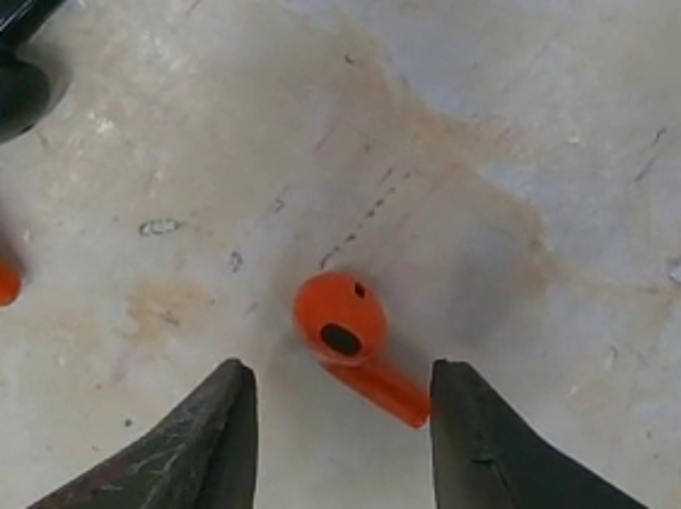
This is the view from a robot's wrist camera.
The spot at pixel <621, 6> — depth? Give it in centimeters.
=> 13.6 centimeters.
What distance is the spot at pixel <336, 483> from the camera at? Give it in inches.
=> 6.6 inches.
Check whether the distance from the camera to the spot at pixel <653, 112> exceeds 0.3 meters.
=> No.
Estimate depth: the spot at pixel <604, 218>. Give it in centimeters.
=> 14.8 centimeters.
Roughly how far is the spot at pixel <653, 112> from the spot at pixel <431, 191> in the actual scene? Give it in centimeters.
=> 3.6 centimeters.
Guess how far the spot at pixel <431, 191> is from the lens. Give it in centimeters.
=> 14.7 centimeters.
